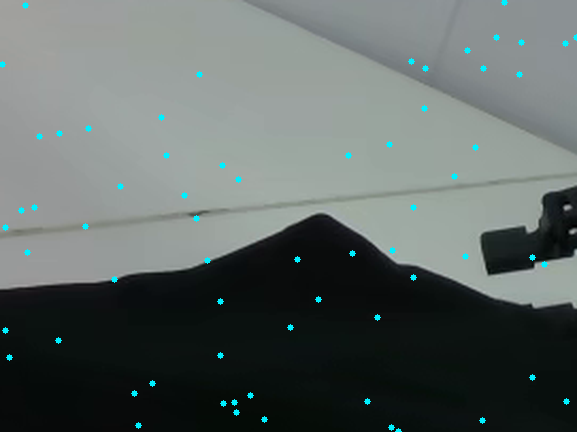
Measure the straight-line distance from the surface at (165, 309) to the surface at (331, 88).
492 mm

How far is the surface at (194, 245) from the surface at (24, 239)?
83 mm

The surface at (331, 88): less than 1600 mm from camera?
Yep

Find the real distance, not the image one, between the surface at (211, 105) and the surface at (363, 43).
316 mm

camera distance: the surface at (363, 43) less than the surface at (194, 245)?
Nope

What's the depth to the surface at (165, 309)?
468 mm

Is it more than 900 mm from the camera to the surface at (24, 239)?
Nope

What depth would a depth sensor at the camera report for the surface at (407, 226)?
698 mm

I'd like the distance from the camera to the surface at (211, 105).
801 mm

